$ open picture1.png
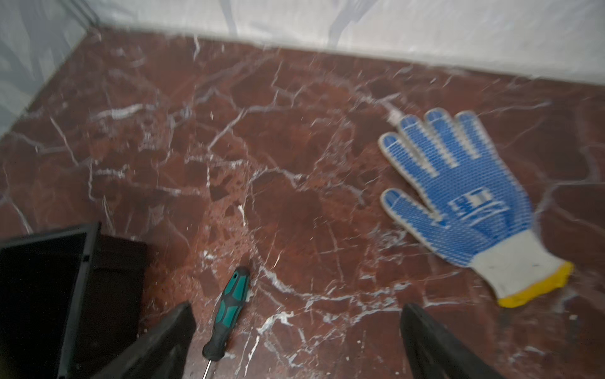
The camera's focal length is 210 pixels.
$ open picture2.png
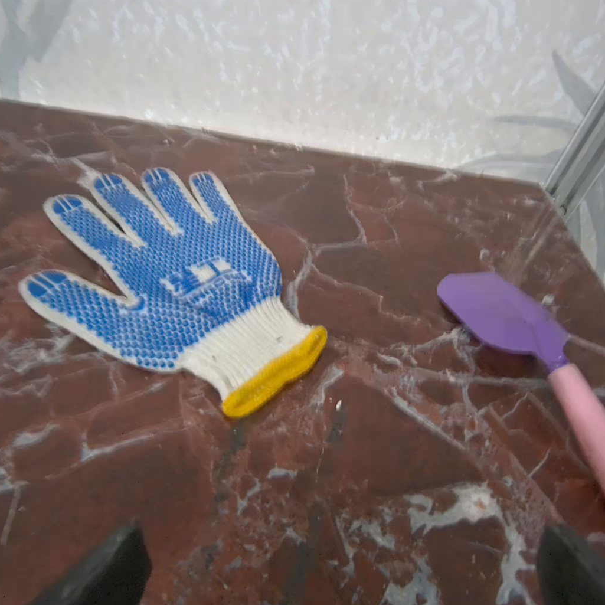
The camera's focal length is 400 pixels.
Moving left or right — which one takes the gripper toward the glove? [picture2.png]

Left.

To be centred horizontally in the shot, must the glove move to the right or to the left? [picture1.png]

Left.

